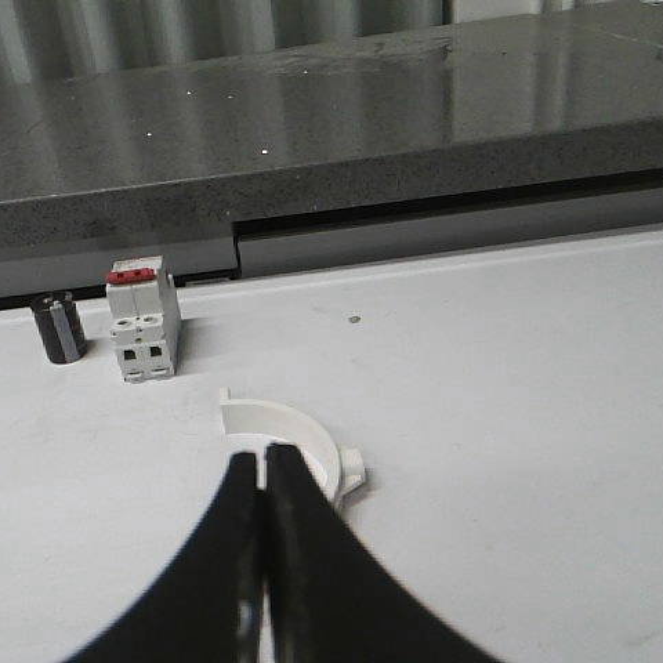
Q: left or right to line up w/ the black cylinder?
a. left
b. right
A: a. left
